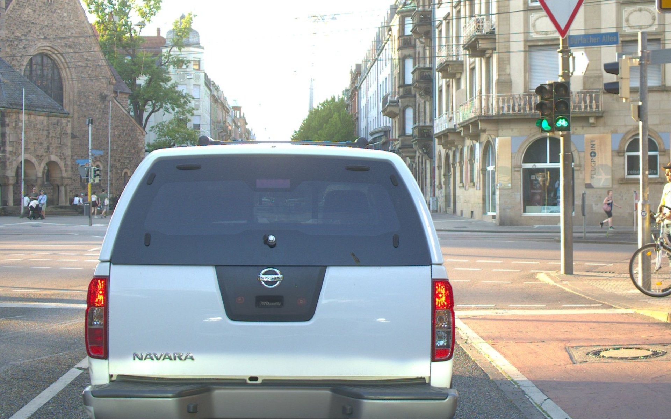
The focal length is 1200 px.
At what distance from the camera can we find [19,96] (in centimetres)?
7594

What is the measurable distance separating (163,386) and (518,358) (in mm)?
5860

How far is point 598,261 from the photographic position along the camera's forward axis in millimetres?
23517

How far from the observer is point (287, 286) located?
5.53 metres

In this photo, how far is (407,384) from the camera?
552cm

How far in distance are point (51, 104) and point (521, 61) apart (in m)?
37.9

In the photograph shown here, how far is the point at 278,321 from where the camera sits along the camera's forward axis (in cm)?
554

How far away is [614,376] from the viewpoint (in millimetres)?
9582

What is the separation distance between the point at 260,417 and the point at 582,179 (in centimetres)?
4633

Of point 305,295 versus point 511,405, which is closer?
point 305,295

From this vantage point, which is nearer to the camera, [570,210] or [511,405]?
[511,405]

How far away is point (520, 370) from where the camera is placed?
10162 mm

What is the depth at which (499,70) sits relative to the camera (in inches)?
2159

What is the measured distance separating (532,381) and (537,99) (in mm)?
41775

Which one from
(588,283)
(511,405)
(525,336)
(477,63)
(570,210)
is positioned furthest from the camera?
(477,63)

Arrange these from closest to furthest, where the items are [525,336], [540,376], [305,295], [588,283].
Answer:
[305,295] → [540,376] → [525,336] → [588,283]

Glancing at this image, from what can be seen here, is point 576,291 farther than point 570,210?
No

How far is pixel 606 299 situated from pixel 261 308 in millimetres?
11099

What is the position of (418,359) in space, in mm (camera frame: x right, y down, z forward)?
(390, 700, 5466)

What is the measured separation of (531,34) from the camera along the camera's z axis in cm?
5099

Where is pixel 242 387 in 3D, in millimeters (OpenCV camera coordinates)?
(-420, 833, 5521)

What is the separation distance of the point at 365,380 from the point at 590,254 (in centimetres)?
2111

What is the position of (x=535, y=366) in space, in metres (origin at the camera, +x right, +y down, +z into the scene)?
(1.74, 1.38, 10.31)
